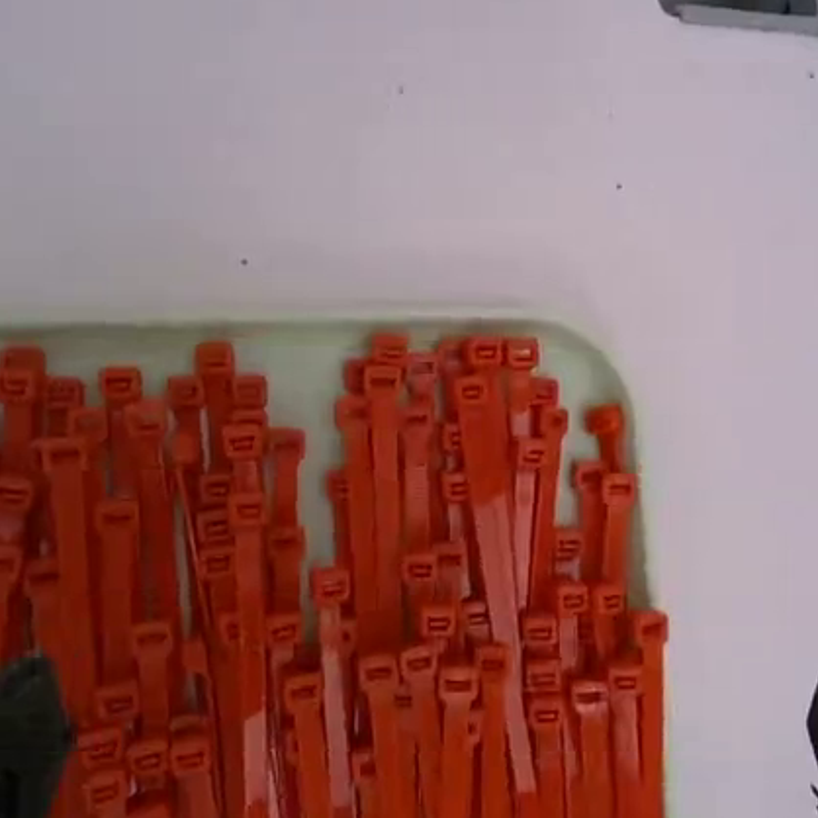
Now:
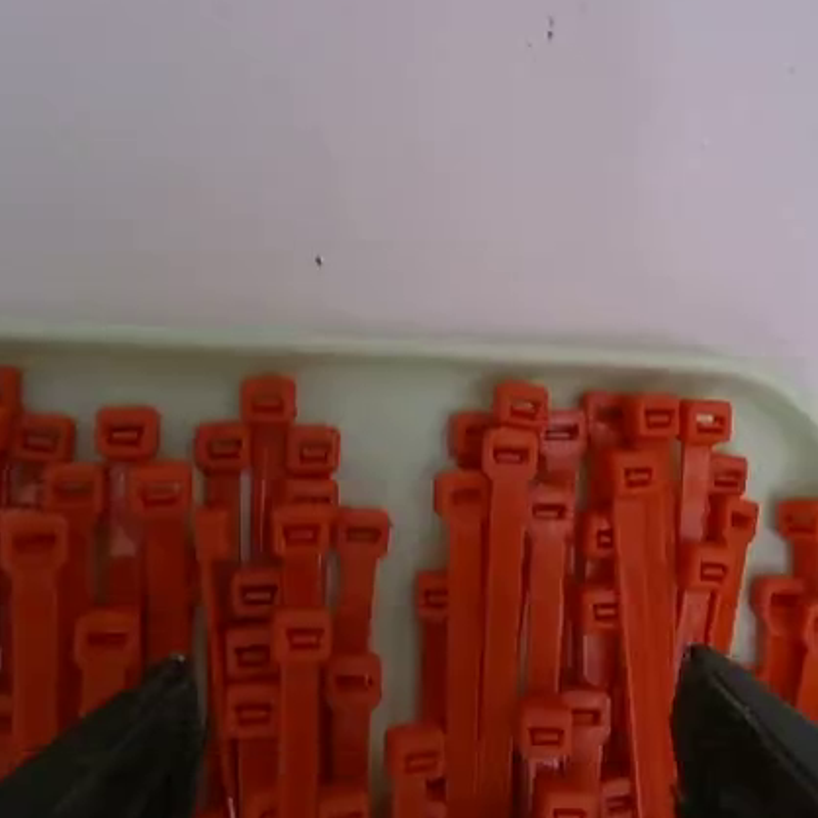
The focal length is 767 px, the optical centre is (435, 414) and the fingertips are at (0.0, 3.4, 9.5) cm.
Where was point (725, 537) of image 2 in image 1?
[544, 433]
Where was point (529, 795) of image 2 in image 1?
[412, 611]
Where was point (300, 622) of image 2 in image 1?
[246, 500]
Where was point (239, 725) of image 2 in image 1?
[209, 571]
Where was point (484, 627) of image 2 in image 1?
[373, 501]
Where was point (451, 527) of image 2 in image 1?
[347, 436]
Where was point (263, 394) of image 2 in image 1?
[210, 354]
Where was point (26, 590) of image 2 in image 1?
[61, 488]
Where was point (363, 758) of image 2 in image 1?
[295, 591]
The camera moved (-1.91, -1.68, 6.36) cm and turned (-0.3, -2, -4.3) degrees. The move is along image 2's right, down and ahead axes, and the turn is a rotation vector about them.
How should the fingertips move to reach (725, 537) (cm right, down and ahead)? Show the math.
Same point in image 1: (544, 433)
Lens distortion: small
Without the rotation = (544, 433) rotated by (0.3, 2, 4.3) degrees = (570, 438)
Disparity in x = 570 − 725 = -155 px
Pixels from centre = 570 − 435 = 135 px
Depth = (focal length × move right − pixels from centre × move ahead) ÷ disparity = (767 × (-1.91) − 135 × 6.36) ÷ (-155) = (-1464.97 − 858.6) ÷ (-155) = -2323.57 ÷ (-155) = 15.0 cm
Right of the camera = (x − centre x) × depth ÷ focal length = (725 − 435) × 15.0 ÷ 767 = 5.7 cm
Down from the camera = (y − centre y) × depth ÷ focal length = (537 − 414) × 15.0 ÷ 767 = 2.4 cm
Offset = (right, down, depth) − fingertips = (5.7, 2.4, 15.0) − (0.0, 3.4, 9.5) = (5.7, -1.0, 5.5) cm
Is that point where the fingertips would close? no
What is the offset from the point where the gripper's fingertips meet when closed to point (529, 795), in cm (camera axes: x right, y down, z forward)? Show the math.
Same point in image 1: (412, 611)
Lens distortion: small
Without the rotation = (412, 611) rotated by (0.3, 2, 4.3) degrees = (424, 605)
Disparity in y = 605 − 795 = -190 px
Pixels from centre = 605 − 414 = 191 px
Depth = (focal length × move down − pixels from centre × move ahead) ÷ disparity = (767 × (-1.68) − 191 × 6.36) ÷ (-190) = (-1288.56 − 1214.76) ÷ (-190) = -2503.32 ÷ (-190) = 13.2 cm
Right of the camera = (x − centre x) × depth ÷ focal length = (529 − 435) × 13.2 ÷ 767 = 1.6 cm
Down from the camera = (y − centre y) × depth ÷ focal length = (795 − 414) × 13.2 ÷ 767 = 6.6 cm
Offset = (right, down, depth) − fingertips = (1.6, 6.6, 13.2) − (0.0, 3.4, 9.5) = (1.6, 3.2, 3.7) cm
Is that point where the fingertips would close? no
